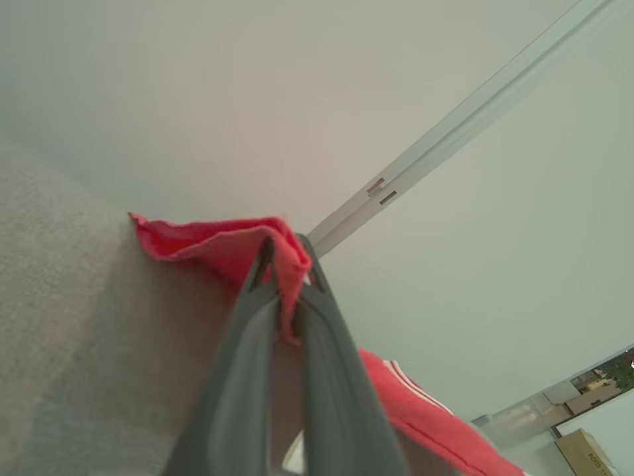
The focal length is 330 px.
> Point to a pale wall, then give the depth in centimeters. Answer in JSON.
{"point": [316, 99], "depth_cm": 47}
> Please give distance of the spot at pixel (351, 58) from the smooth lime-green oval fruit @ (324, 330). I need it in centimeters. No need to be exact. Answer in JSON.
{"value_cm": null}
